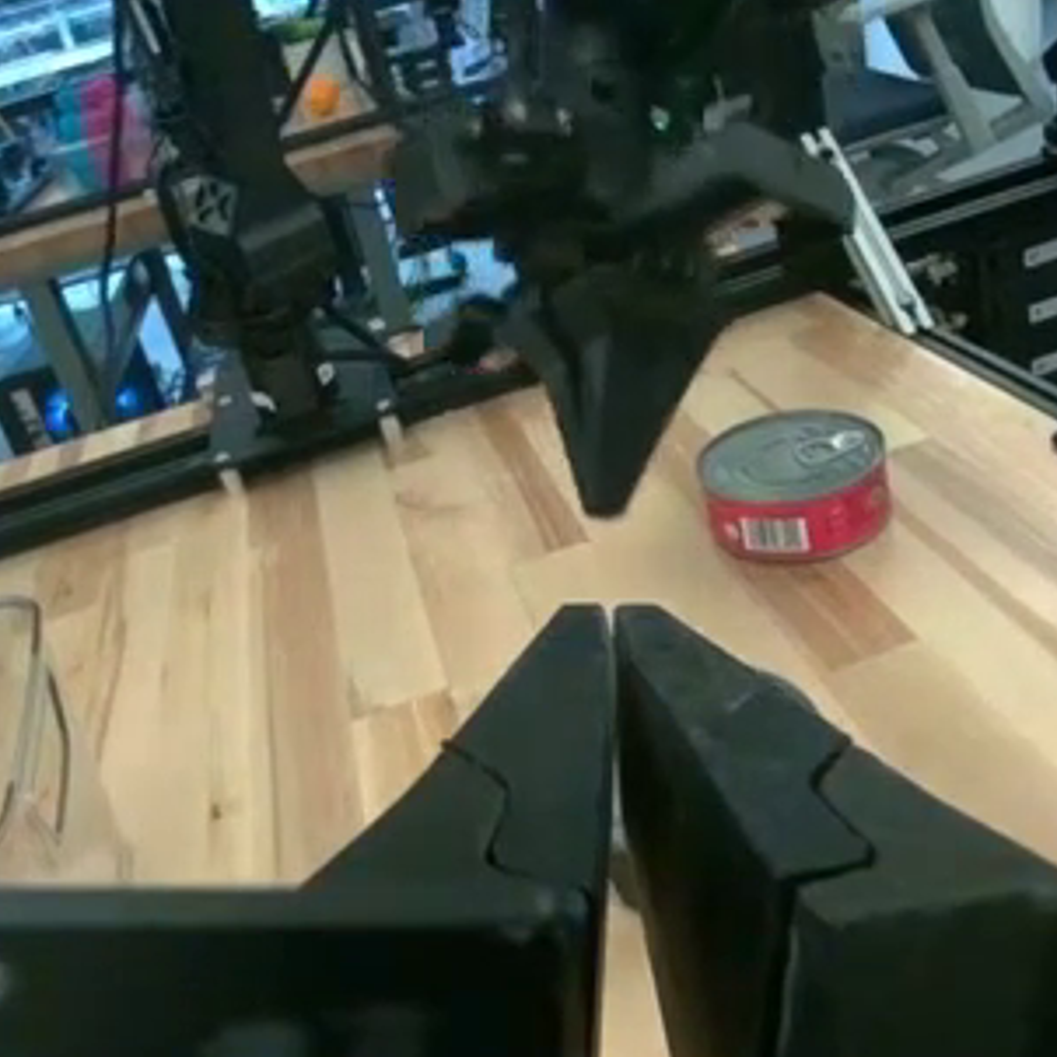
Input: Measured side to side, is the red can at x=792, y=467 larger than 13 centimeters?
(1) Yes
(2) No
Output: (2)
